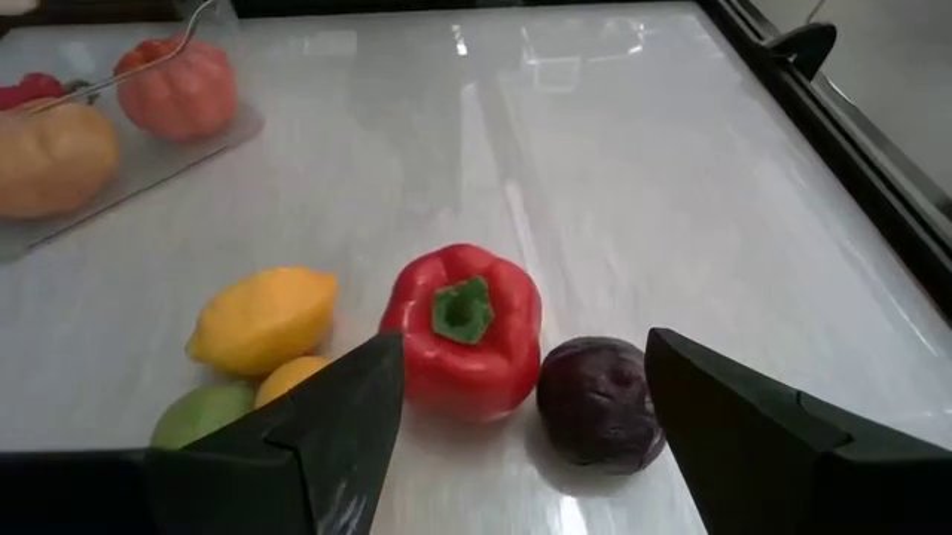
<question>In the camera's picture, would you move the gripper up or down to point at the dark purple round vegetable?</question>
<answer>Down</answer>
<question>How much more must the gripper move forward for its fingers to be level with the yellow lemon?</question>
<answer>Approximately 4.5 inches</answer>
<question>Find the depth of the dark purple round vegetable.</question>
<answer>Approximately 8.2 inches</answer>
<question>Which side of the fingers is the yellow lemon on, and how far over?</question>
<answer>Left by 4.6 inches</answer>
<question>With respect to the gripper, is the glossy red bell pepper located on the left or on the right?</question>
<answer>Left</answer>
<question>Would a 7 inches advance of the TCP along its approach vector fall short of the glossy red bell pepper? Return a boolean.</question>
<answer>False</answer>
<question>Based on this wrist cam shot, is the dark purple round vegetable left of where the TCP is now? Return a boolean.</question>
<answer>False</answer>
